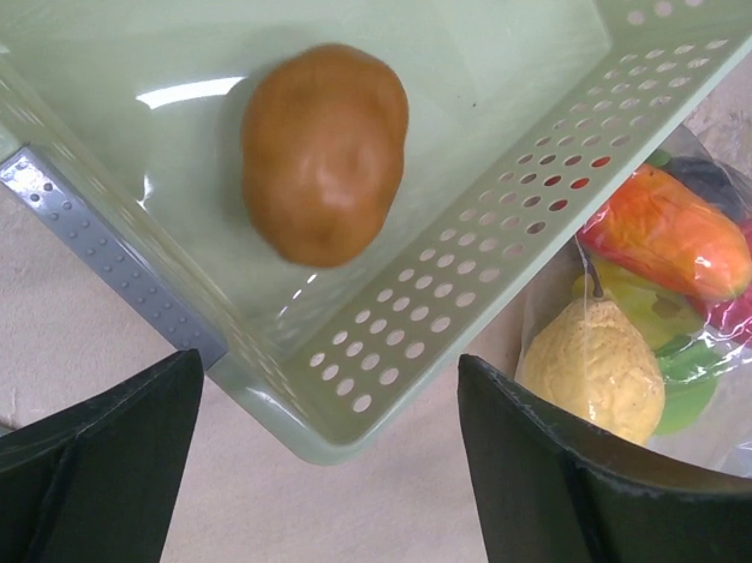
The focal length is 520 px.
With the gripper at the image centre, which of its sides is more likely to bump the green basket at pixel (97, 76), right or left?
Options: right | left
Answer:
left
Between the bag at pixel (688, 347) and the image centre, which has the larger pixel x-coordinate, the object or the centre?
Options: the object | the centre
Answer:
the object
